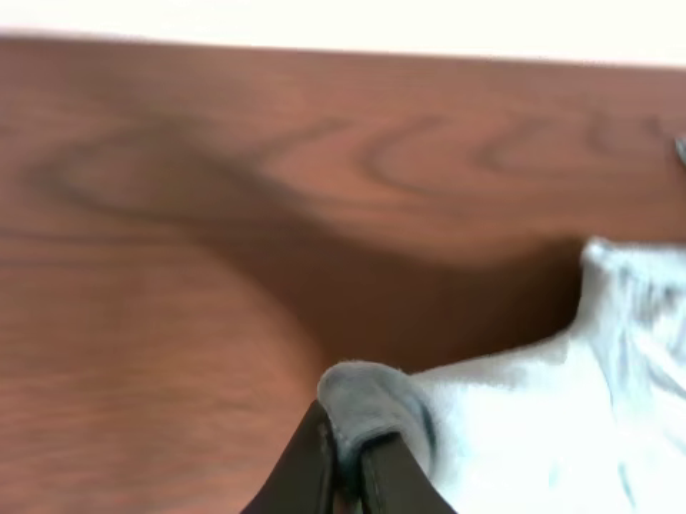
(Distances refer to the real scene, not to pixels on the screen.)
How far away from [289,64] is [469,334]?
9.30 inches

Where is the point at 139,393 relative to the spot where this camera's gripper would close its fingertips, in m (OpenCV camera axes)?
(-0.107, 0.038, 0.148)

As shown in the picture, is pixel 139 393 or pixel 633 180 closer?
pixel 139 393

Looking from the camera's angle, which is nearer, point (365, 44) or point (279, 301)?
point (279, 301)

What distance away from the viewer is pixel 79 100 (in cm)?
28.5

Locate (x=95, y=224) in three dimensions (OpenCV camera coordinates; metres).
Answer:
(-0.141, -0.018, 0.265)

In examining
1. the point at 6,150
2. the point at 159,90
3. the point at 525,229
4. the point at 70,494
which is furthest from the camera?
the point at 525,229

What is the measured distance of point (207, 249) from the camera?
0.28 meters

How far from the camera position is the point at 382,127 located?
355 millimetres

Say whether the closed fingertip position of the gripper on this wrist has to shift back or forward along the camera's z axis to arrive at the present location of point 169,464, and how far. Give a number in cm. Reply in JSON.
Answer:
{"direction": "forward", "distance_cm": 14.2}

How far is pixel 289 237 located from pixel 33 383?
158 millimetres

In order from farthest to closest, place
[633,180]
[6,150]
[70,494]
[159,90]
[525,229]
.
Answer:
[633,180], [525,229], [159,90], [6,150], [70,494]

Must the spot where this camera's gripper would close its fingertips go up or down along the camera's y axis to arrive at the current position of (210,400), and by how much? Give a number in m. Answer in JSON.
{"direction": "down", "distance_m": 0.045}

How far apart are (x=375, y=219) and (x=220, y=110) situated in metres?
0.13

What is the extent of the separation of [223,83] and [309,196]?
0.329ft

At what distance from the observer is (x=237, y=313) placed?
10.80 inches

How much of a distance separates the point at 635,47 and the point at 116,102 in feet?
1.61

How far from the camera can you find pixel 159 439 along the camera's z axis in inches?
9.43

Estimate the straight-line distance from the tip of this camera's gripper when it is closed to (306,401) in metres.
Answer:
0.18

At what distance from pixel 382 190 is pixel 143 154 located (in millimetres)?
160

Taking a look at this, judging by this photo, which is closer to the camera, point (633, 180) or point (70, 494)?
point (70, 494)

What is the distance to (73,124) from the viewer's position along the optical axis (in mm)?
280

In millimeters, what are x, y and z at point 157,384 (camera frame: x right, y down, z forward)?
(-99, 68, 248)

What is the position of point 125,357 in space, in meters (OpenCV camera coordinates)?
(-0.116, 0.054, 0.247)

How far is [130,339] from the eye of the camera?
25.1cm

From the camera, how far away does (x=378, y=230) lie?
1.062 ft

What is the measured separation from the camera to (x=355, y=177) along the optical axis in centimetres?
33.2
